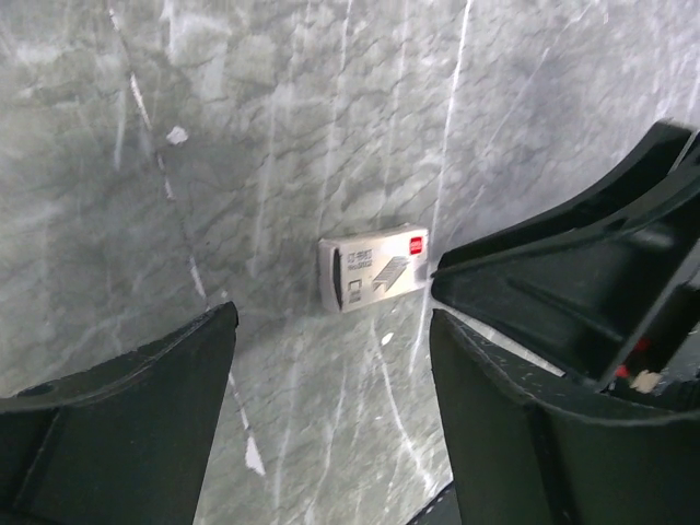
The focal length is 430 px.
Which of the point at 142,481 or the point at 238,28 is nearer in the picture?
the point at 142,481

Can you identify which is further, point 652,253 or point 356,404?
point 356,404

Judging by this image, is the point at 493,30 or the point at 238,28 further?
the point at 493,30

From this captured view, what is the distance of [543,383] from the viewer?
83mm

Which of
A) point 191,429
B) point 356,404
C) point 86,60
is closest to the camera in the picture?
point 191,429

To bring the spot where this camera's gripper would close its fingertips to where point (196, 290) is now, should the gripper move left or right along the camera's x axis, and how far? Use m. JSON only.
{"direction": "left", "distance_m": 0.052}

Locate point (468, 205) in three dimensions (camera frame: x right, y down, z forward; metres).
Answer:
(0.071, -0.036, 0.253)

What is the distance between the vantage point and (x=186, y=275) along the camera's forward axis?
0.523 feet

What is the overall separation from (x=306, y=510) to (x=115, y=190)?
0.178m

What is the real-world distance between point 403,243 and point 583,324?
0.084 metres

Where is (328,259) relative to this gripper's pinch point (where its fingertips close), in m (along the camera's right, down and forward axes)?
(-0.003, -0.020, 0.038)

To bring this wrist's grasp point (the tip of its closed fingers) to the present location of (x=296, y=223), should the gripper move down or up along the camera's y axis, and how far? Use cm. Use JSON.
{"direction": "up", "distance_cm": 3.6}

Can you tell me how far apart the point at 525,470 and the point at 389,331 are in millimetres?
162

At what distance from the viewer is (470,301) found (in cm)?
19.1

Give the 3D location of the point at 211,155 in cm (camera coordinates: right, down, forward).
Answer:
(-5.0, -4.0, 15.7)

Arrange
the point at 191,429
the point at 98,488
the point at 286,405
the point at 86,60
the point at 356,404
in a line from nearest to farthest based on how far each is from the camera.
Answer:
the point at 98,488 → the point at 191,429 → the point at 86,60 → the point at 286,405 → the point at 356,404

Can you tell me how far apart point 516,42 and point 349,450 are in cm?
25.5

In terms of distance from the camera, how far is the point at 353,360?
0.219 meters

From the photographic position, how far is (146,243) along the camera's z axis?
0.149 m

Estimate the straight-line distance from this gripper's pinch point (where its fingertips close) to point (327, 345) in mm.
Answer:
61

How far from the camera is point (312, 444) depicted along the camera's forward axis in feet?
0.696

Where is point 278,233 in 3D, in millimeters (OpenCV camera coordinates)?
(-29, -13, 179)

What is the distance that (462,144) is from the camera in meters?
0.240

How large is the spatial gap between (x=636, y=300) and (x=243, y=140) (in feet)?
0.533

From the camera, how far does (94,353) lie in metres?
0.145

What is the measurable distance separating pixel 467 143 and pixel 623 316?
0.409 feet

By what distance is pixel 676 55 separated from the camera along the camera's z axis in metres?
0.406
